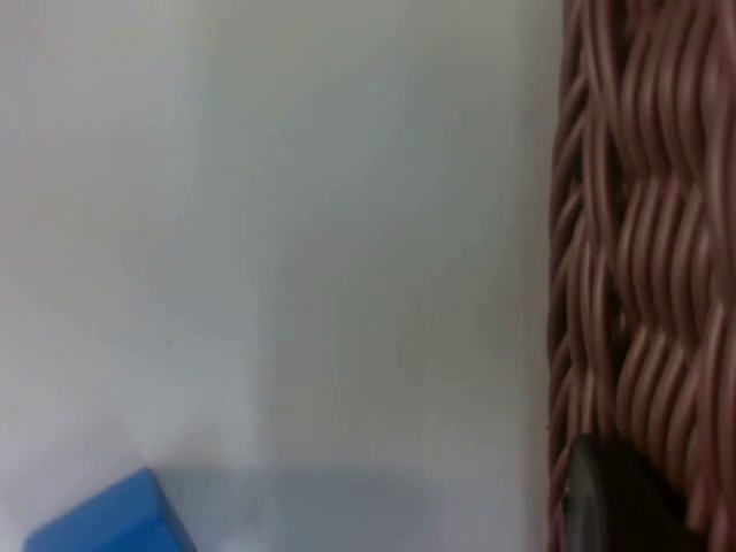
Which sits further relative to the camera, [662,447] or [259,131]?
[259,131]

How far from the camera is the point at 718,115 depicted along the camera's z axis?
97mm

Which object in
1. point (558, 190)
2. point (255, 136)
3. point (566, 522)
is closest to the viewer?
point (566, 522)

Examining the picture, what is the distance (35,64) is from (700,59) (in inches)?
5.22

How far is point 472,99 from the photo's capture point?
7.70 inches

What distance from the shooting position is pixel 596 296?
0.130 meters

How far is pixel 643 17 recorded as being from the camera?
0.373ft

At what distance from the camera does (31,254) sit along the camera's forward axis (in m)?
0.155

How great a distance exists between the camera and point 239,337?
0.565 feet

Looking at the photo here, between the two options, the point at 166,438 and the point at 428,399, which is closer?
the point at 166,438

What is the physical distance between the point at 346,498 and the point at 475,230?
8.0 cm

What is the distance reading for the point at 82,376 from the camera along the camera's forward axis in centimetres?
15.9

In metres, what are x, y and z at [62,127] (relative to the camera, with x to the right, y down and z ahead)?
(-0.068, -0.036, 0.157)

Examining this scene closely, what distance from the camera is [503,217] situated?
0.656 feet

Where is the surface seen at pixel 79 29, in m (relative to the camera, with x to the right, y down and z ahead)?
(-0.065, -0.058, 0.158)

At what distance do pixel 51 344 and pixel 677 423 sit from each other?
127 millimetres

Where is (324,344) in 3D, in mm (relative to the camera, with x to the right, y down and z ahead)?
(-12, 14, 181)

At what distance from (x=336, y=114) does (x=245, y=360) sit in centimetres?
6.7

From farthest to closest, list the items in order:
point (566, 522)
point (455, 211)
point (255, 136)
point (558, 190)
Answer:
point (455, 211) > point (255, 136) > point (558, 190) > point (566, 522)

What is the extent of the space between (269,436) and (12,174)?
84mm

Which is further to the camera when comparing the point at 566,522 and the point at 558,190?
the point at 558,190

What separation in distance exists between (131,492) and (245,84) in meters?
0.098

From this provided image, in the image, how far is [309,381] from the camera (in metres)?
0.179
